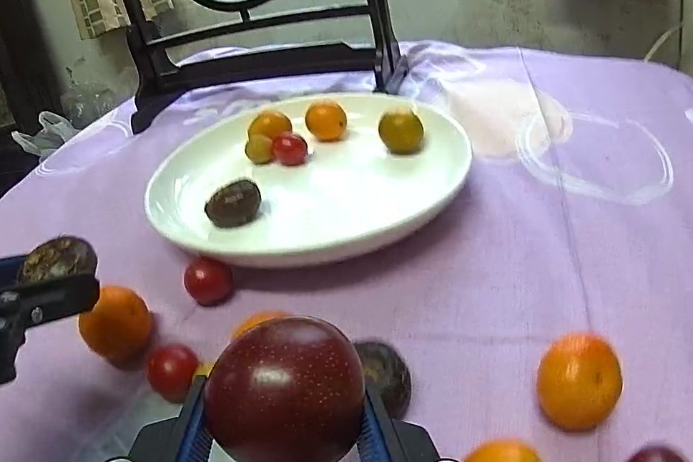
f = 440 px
Relative to the red tomato seen at (209, 281), the white plate seen at (355, 197) is on the right in the image.
In terms of distance from the viewer, the dark brown fruit seen at (284, 394) is, compared with the white plate seen at (355, 197), closer.
In image terms, the vertical direction the white plate seen at (355, 197) must move to reach the red tomato seen at (209, 281) is down.
toward the dark brown fruit seen at (284, 394), the camera-relative depth direction for the red tomato seen at (209, 281): closer
